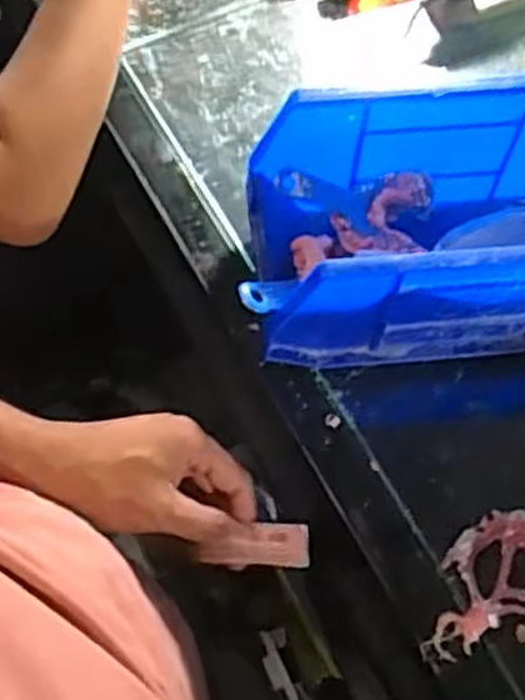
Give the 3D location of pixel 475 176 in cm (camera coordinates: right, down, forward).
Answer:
(14.6, -11.9, 58.4)

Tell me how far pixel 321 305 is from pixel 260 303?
0.036 meters

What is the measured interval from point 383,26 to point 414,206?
8.33 inches

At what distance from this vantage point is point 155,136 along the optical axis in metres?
0.629

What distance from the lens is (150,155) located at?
2.055 feet

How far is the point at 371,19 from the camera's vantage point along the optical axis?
27.39 inches

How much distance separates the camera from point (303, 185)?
54.8 cm

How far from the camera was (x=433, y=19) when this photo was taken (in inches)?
26.31

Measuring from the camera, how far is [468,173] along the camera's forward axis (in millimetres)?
580

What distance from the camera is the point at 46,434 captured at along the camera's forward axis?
0.458 meters

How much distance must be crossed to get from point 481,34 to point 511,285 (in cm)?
30.6

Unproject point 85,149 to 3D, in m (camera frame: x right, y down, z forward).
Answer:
(-0.120, -0.136, 0.573)

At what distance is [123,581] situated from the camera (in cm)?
42.9

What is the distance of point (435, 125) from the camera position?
1.743 feet

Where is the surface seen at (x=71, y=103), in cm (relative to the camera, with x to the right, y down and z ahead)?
(-12.4, -16.1, 55.0)
